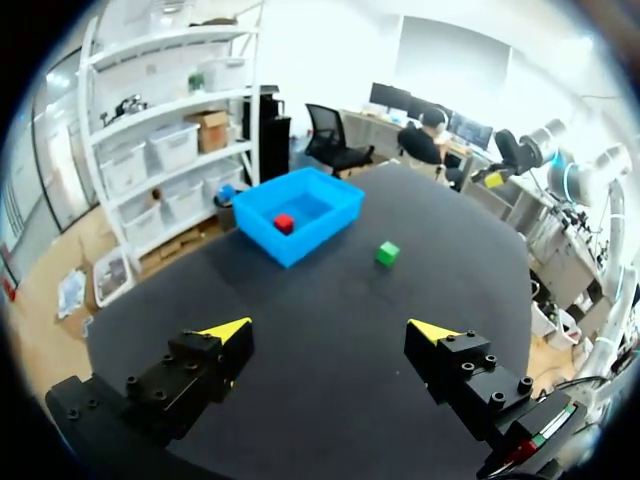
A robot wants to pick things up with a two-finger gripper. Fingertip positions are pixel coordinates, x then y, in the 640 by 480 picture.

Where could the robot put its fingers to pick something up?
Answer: [[376, 249], [397, 264]]

